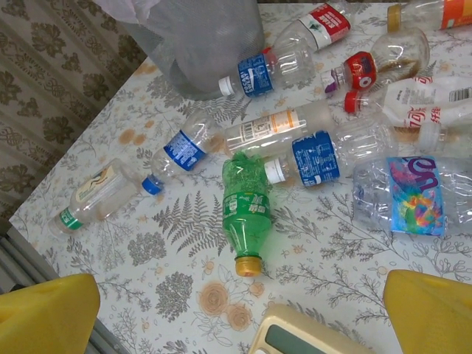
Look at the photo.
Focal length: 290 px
> Would someone who claims the bright blue label at (313, 150) lies left of the image centre be mistaken?
Yes
> In a coordinate system for this image where y increases upward, would the bright blue label at (313, 150) get a lower y value than the green bottle at (246, 208)?
No
